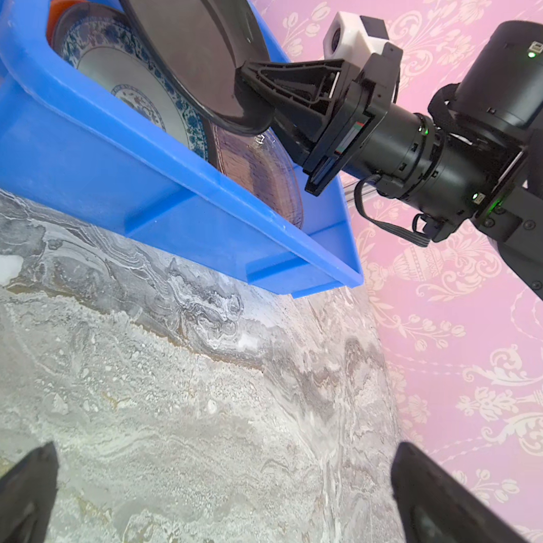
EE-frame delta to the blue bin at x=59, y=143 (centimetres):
left 7.6; up 6.3; forward 10.3
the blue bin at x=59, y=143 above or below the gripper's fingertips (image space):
above
